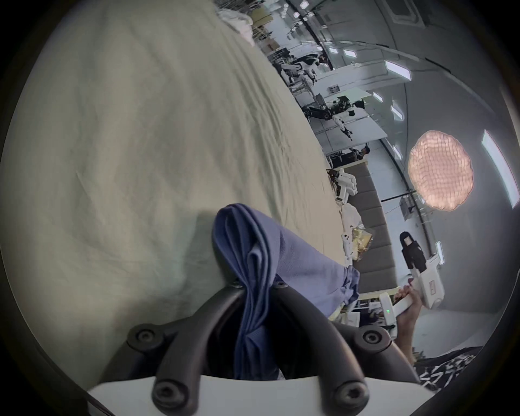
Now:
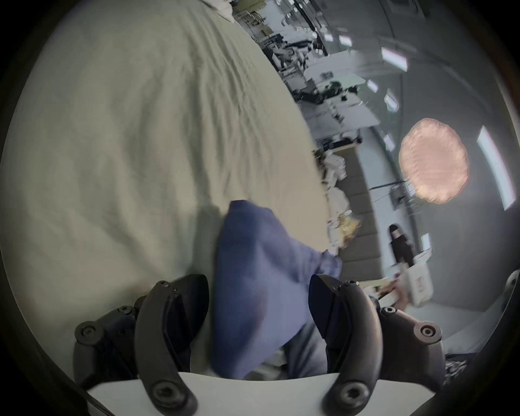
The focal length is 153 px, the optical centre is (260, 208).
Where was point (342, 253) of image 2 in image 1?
[357, 265]
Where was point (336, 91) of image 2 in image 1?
[344, 107]
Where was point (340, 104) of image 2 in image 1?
[348, 119]
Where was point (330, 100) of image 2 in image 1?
[338, 115]
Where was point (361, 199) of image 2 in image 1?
[373, 213]
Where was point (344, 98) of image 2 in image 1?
[351, 113]
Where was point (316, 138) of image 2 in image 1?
[327, 153]
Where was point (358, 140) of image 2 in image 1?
[367, 151]
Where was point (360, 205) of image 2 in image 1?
[372, 219]
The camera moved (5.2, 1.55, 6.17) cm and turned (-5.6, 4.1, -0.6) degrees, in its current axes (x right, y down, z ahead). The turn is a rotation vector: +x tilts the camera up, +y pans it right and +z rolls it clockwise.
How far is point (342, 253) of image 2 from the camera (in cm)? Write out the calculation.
Match in image 1: (357, 265)
Lens distortion: too large to triangulate
Estimated depth: about 95.4 cm
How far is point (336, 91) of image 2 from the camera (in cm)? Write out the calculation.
Match in image 1: (344, 107)
Lens distortion: too large to triangulate
Estimated depth: about 189.5 cm
